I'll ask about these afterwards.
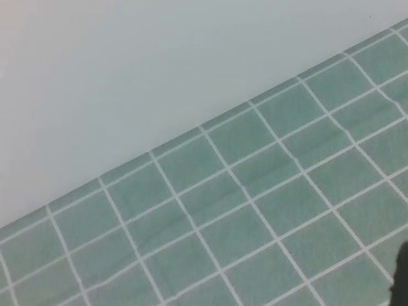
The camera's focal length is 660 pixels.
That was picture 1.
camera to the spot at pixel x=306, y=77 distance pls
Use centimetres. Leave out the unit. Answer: 61.6
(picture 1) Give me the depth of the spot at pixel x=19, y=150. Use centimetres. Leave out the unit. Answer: 51.5
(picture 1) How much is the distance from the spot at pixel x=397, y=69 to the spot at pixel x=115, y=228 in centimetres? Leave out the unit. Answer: 28.5
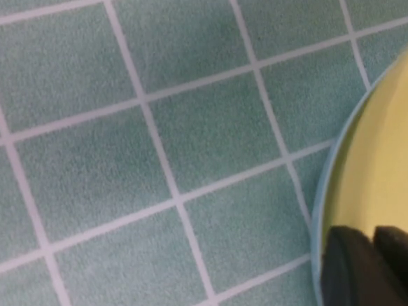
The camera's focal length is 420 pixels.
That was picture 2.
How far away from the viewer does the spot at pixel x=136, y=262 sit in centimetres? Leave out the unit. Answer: 16.7
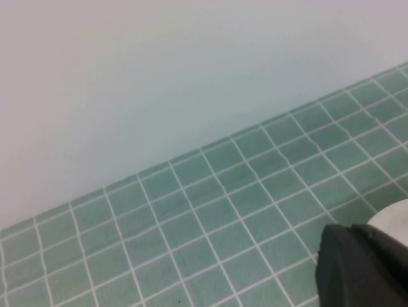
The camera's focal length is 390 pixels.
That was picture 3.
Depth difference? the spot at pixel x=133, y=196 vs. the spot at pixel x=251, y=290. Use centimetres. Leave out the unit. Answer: 10.7
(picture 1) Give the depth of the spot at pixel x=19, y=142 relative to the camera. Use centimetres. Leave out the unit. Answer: 50.9
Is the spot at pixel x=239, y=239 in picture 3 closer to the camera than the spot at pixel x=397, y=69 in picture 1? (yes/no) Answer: Yes
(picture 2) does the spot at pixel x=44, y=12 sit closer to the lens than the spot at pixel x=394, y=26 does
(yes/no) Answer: Yes
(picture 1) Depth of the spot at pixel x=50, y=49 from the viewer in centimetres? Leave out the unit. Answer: 46.0
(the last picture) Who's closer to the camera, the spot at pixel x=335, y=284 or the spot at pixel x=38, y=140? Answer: spot at pixel x=335, y=284
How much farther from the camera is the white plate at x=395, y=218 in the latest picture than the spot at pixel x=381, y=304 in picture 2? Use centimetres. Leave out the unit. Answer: 37.5
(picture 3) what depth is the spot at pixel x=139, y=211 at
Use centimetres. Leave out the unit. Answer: 52.6
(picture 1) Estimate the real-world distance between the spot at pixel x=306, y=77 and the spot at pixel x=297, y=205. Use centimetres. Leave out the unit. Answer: 13.9
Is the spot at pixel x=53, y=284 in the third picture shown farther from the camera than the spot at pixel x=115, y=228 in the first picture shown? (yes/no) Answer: No
